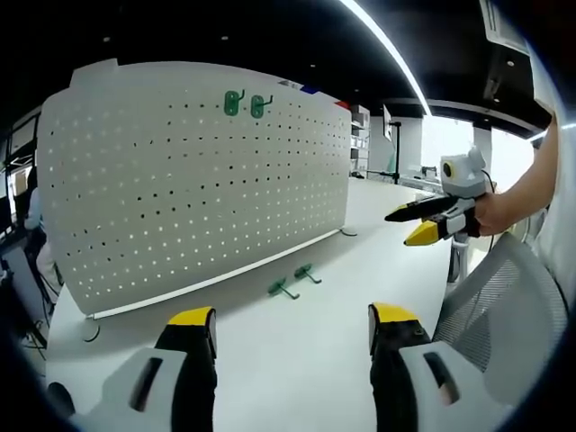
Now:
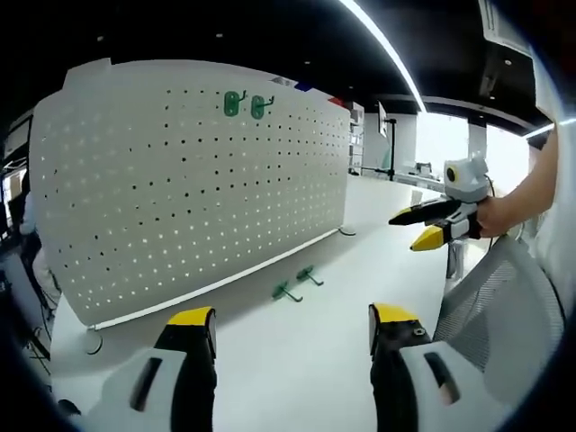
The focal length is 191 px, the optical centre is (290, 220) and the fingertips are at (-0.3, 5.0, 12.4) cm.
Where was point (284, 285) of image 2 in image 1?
[282, 282]
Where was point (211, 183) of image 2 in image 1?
[211, 179]
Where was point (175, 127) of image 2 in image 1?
[178, 124]
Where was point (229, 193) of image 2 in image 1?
[229, 189]
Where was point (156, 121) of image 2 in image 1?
[159, 118]
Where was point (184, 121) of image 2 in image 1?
[187, 119]
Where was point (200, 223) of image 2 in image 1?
[199, 218]
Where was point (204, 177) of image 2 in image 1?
[204, 173]
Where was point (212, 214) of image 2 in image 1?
[212, 210]
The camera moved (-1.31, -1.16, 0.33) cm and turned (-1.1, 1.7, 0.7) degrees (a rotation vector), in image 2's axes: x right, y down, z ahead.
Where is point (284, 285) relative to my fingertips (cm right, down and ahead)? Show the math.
Same point in image 1: (282, 282)
Lens distortion: small
Without the rotation = (282, 282) rotated by (1.1, -1.7, -0.7) degrees = (277, 278)
Disparity in x = 277 − 284 = -7 px, too small to triangulate
Depth ≈ 32.6 cm
Right of the camera ≈ -1.0 cm
Down from the camera ≈ 11.6 cm
Offset = (right, down, depth) − fingertips = (-1.0, 11.6, 32.6) − (-0.3, 5.0, 12.4) = (-0.7, 6.6, 20.2) cm
Would the fingertips close on that exact spot? no
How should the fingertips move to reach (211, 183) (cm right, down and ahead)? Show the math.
Same point in image 1: (211, 179)
Lens distortion: small
Without the rotation = (211, 179) rotated by (1.1, -1.7, -0.7) degrees = (203, 176)
Disparity in x = 203 − 211 = -8 px, too small to triangulate
Depth ≈ 27.2 cm
Right of the camera ≈ -12.0 cm
Down from the camera ≈ -5.7 cm
Offset = (right, down, depth) − fingertips = (-12.0, -5.7, 27.2) − (-0.3, 5.0, 12.4) = (-11.7, -10.7, 14.8) cm
Would the fingertips close on that exact spot? no
